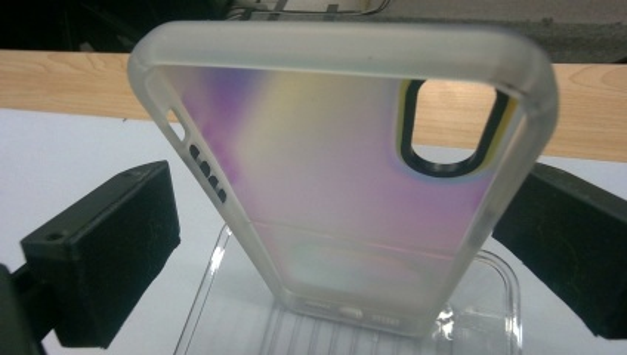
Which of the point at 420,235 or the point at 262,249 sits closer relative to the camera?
the point at 420,235

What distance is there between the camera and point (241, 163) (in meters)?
0.074

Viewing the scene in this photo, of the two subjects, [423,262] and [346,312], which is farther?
[346,312]

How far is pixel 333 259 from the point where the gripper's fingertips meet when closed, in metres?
0.029

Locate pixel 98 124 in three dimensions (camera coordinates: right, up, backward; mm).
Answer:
(-183, 45, -273)

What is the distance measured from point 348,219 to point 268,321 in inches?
3.89

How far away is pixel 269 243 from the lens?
12.4 centimetres

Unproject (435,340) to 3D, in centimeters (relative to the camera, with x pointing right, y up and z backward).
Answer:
(5.7, -7.7, -15.0)

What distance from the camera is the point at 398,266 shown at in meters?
0.116

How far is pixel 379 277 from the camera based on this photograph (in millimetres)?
127

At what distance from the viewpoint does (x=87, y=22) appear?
4.336 ft

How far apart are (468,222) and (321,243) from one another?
0.052 meters

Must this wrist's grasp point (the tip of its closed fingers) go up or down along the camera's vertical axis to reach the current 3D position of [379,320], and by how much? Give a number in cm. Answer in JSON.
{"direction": "down", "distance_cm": 6.3}

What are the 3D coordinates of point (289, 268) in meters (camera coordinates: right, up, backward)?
(-0.011, -0.040, -0.142)

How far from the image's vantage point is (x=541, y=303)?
0.493 ft

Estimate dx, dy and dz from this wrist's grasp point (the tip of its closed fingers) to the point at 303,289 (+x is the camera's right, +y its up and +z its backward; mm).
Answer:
(-13, -48, -43)

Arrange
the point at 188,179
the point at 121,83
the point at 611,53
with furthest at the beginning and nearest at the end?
the point at 611,53 → the point at 121,83 → the point at 188,179

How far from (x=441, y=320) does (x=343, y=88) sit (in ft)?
0.449

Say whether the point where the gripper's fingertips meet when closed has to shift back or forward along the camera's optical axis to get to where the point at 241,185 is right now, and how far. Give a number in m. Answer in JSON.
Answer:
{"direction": "back", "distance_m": 0.031}

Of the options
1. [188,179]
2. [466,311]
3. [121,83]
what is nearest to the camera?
[466,311]

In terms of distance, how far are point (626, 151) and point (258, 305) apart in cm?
25.5

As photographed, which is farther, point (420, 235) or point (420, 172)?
point (420, 235)

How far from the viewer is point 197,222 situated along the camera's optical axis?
20.7 centimetres

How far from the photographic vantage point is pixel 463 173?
0.067 m

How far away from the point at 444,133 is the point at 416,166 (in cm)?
18.3

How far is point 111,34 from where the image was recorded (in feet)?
4.512

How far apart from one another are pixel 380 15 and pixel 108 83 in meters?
1.261
